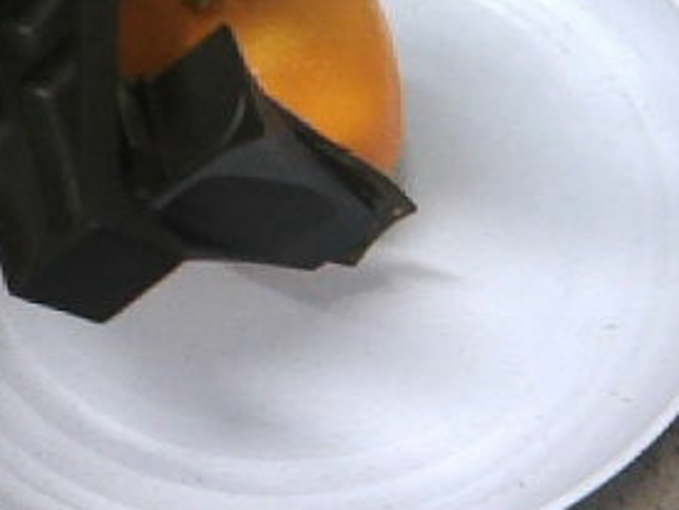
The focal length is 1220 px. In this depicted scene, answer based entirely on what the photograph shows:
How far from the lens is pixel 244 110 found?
0.210 metres

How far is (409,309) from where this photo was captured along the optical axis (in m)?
0.301

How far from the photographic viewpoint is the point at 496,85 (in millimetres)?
340

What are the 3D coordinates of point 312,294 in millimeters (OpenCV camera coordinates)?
(-7, 10, 307)

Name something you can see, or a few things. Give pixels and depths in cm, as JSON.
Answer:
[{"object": "orange", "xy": [292, 28], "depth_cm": 27.2}]

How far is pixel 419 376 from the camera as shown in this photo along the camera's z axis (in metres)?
0.289

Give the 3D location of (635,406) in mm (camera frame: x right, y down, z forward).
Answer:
(66, 34, 267)

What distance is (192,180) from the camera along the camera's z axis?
0.209 metres

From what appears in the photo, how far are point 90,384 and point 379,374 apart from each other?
0.068 meters

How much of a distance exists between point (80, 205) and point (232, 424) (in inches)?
4.04

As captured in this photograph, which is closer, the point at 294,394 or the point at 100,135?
the point at 100,135

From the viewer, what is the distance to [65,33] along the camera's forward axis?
7.81 inches

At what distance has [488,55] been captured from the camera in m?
0.345

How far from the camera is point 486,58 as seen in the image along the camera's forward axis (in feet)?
1.131

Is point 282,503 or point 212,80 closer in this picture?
point 212,80

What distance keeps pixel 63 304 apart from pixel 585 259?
0.147 metres

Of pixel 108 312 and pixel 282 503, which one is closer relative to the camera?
pixel 108 312

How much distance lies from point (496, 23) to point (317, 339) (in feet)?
0.365
